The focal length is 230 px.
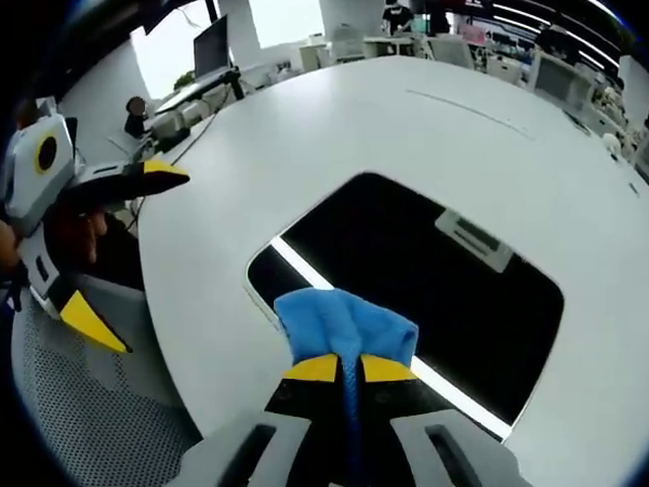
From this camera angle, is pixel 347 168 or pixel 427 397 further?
pixel 347 168

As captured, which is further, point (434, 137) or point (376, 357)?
point (434, 137)

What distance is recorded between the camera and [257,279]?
0.17 m

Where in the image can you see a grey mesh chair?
[98, 390]

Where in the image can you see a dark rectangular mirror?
(412, 287)

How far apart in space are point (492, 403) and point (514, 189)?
216 millimetres

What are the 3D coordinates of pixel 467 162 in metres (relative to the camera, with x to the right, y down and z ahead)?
(0.166, -0.098, 0.219)

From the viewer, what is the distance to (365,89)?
430mm

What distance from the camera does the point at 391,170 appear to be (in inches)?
8.95

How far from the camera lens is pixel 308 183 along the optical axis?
0.24 metres

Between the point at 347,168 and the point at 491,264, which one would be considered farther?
the point at 347,168

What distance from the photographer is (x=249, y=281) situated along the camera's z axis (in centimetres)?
17.0

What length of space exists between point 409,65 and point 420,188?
0.79 metres

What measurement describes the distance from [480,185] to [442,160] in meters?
0.05

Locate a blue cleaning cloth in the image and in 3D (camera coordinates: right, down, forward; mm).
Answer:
[342, 325], at (9, 43, 115)

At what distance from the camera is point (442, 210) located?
176mm

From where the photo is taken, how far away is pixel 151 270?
0.21 metres

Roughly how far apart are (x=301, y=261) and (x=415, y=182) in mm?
137

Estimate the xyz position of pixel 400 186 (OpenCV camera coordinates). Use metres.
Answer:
(0.071, -0.054, 0.202)

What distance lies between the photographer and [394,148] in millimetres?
252

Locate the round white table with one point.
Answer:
(434, 130)
